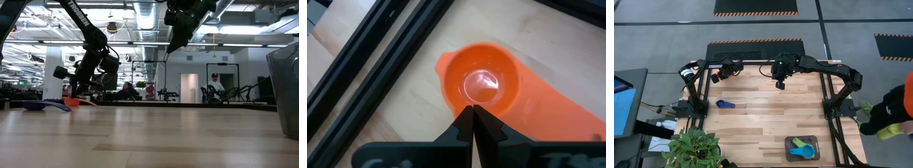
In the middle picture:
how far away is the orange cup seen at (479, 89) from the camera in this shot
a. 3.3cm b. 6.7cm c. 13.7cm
c
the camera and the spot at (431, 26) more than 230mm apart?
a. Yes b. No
b
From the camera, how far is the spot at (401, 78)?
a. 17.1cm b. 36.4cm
a
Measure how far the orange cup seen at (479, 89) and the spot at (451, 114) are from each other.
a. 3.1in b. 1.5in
b
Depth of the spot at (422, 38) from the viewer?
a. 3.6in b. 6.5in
b
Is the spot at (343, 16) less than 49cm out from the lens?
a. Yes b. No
a
